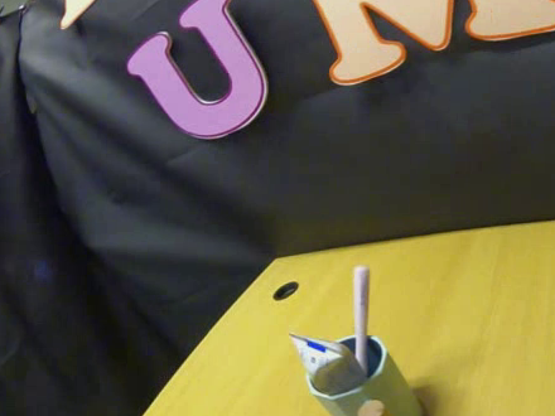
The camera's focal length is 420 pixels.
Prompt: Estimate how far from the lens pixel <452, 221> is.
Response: 0.607 meters

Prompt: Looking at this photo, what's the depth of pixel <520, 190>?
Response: 0.527 meters

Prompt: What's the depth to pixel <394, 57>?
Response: 0.528 meters

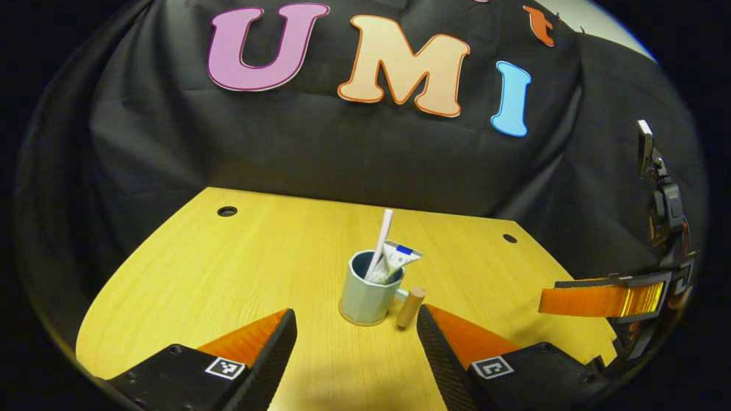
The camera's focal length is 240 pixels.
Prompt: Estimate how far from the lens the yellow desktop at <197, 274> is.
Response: 0.319 meters

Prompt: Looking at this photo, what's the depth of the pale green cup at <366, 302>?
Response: 0.279 meters

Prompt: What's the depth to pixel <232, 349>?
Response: 0.078 meters

